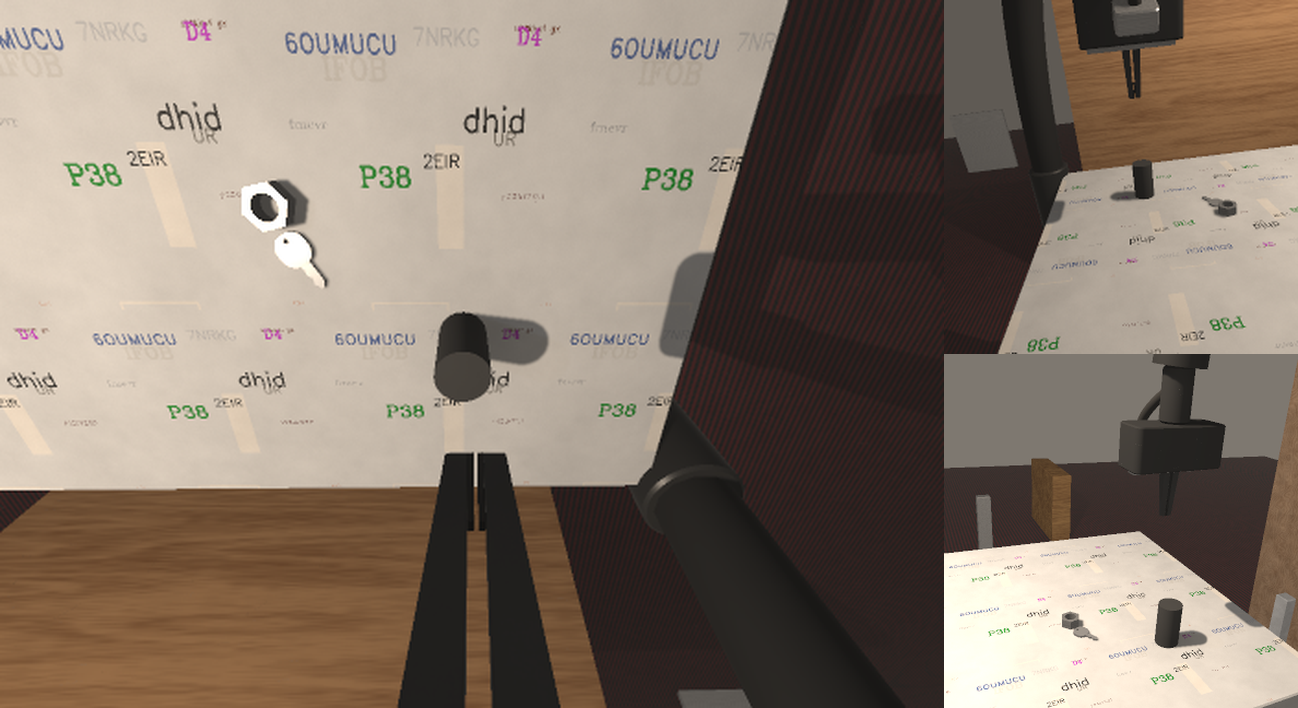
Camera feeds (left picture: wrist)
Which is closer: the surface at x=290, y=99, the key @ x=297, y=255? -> The surface at x=290, y=99.
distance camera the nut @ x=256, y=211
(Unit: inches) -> Roughly 9.5 in.
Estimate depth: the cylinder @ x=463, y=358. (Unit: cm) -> Roughly 23.0 cm.
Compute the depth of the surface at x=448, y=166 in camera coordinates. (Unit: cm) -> Roughly 23.9 cm.
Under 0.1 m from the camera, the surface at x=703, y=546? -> No.
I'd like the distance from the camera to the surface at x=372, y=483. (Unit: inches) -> Roughly 14.1 in.
